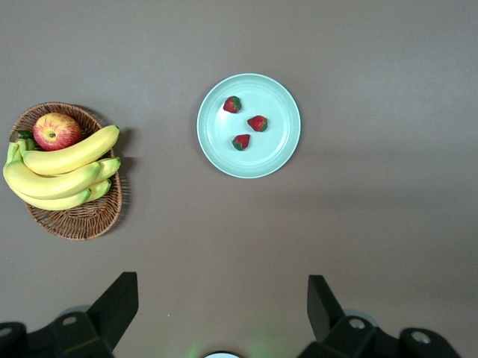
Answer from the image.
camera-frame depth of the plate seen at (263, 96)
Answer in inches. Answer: 22.0 in.
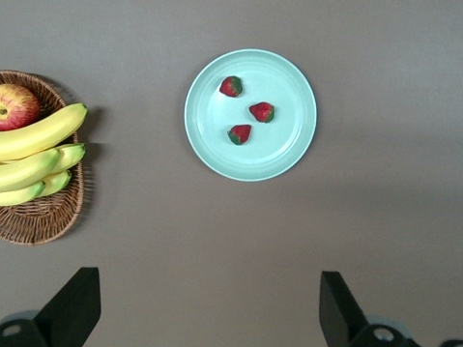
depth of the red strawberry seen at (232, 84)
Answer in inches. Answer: 21.6 in.
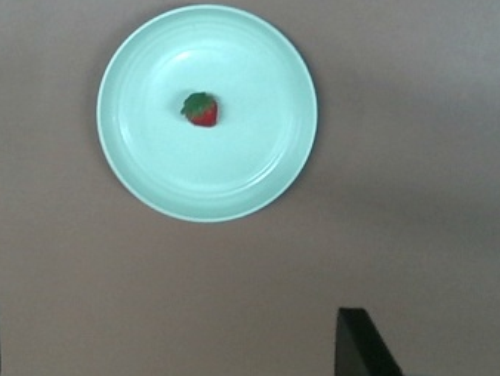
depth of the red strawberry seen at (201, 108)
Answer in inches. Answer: 20.1 in.
